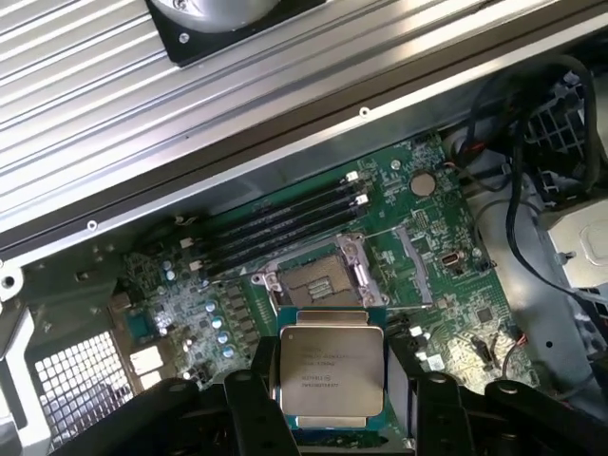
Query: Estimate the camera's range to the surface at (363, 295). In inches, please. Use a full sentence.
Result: The distance between the lens and the surface at (363, 295) is 12.4 inches.
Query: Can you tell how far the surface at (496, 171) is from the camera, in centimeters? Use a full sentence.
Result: The surface at (496, 171) has a depth from the camera of 33.3 centimeters.
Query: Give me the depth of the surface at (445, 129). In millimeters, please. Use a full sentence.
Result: From the lens, the surface at (445, 129) is about 328 millimeters away.
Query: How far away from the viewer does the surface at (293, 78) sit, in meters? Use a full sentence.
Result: The range from the camera to the surface at (293, 78) is 0.348 meters.
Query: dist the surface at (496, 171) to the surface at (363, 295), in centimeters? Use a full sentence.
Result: Between the surface at (496, 171) and the surface at (363, 295), the distance is 16.5 centimeters.
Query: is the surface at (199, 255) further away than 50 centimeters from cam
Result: No
